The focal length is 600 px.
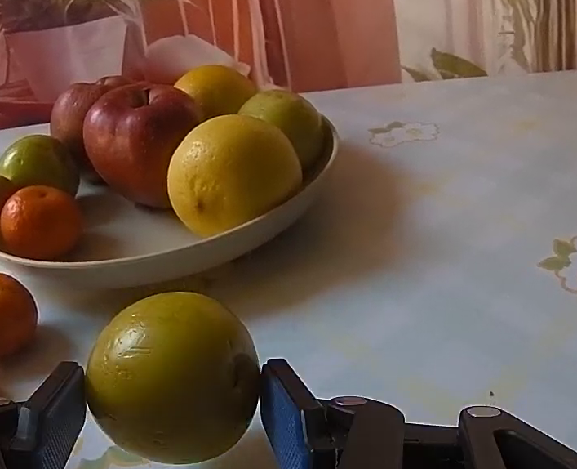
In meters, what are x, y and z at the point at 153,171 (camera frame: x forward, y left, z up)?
(0.278, 0.062, 0.029)

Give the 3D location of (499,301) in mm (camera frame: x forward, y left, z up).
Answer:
(224, -81, -25)

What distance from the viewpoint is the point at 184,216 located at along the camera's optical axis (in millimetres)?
256

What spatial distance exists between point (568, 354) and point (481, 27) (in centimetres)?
42.8

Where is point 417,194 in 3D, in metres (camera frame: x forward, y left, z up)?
(0.303, -0.065, 0.020)

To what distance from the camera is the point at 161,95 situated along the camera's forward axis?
292mm

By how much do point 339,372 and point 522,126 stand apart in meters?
0.234

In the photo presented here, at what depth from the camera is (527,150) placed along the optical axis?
330 millimetres

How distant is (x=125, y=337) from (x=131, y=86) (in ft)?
0.667

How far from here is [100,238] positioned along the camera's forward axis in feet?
0.963

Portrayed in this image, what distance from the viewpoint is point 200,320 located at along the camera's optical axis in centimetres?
13.5

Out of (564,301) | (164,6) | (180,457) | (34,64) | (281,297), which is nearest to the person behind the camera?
(180,457)

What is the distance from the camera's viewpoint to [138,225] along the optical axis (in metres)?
0.301

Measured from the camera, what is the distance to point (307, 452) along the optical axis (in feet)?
0.325

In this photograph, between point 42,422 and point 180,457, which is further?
point 180,457

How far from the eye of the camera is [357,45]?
0.565 m

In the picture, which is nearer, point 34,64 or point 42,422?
point 42,422

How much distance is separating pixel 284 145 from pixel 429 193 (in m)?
0.087

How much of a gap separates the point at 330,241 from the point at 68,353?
0.407 feet

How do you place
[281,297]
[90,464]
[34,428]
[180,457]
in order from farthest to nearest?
[281,297] > [90,464] > [180,457] > [34,428]

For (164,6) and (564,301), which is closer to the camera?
(564,301)

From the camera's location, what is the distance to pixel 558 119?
0.364 m
